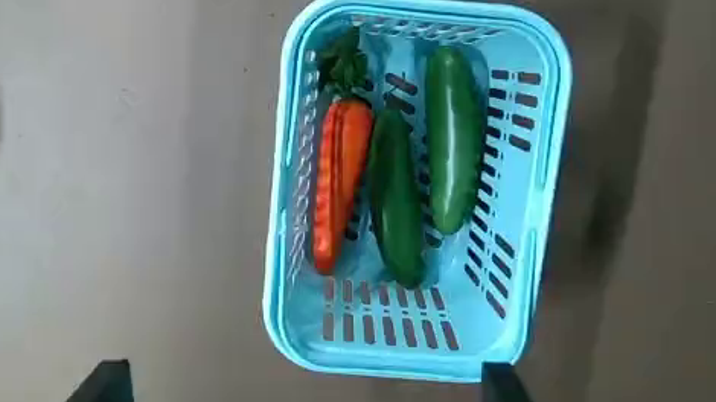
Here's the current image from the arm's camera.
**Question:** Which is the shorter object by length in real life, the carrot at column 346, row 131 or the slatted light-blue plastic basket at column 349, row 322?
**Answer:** carrot

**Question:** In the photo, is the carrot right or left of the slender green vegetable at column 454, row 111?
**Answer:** left

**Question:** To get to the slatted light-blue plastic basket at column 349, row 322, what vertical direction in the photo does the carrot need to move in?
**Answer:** down

